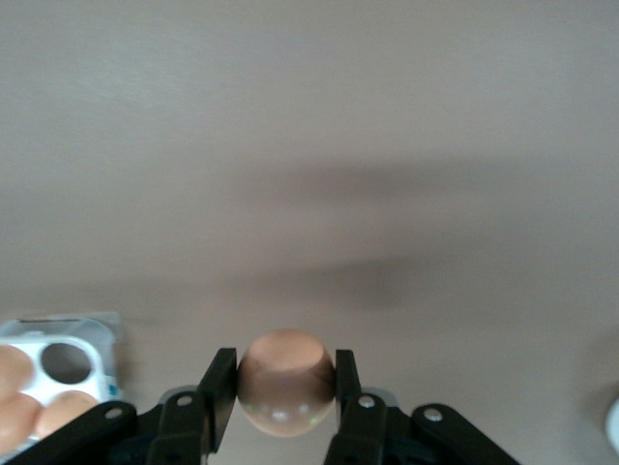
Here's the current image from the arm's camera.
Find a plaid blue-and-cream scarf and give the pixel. not in frame
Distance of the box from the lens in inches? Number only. 12.0
